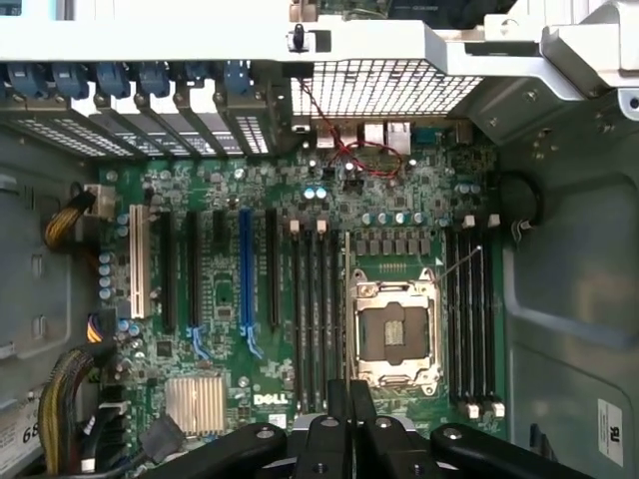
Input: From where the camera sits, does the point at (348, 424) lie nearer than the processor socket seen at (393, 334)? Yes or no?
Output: Yes
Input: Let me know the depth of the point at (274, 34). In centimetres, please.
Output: I'd say 16.4 cm.
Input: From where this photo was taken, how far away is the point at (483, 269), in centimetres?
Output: Approximately 31.8 cm.
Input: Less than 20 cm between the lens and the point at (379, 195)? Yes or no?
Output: No
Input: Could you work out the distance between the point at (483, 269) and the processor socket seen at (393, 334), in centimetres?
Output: That's roughly 9.0 cm.
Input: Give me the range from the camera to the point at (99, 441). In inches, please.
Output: I'd say 10.9 in.
